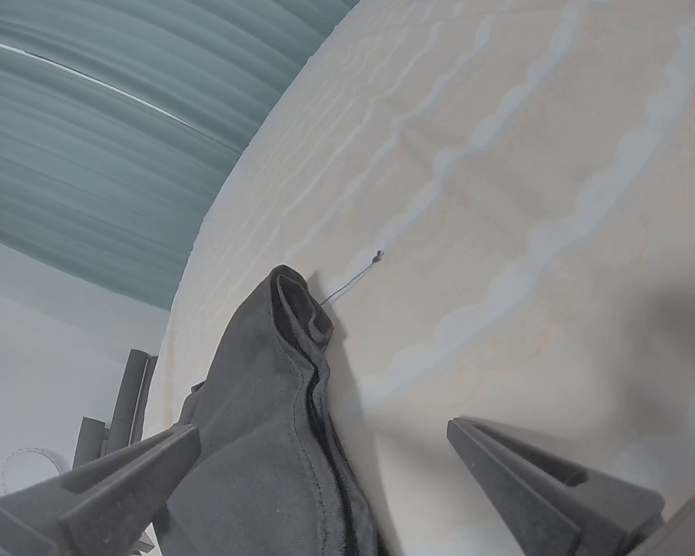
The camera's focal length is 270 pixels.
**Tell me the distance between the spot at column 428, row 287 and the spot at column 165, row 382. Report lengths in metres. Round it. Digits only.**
0.64

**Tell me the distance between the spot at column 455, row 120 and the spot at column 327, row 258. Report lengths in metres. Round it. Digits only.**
0.13

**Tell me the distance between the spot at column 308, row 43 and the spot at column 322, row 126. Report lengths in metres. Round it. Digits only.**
1.26

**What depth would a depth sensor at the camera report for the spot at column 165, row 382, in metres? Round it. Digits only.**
0.51

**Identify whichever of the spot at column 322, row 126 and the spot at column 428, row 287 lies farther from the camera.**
spot at column 322, row 126

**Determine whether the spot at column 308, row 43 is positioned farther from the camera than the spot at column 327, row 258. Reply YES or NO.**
YES

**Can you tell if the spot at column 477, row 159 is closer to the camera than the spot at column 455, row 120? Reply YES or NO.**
YES

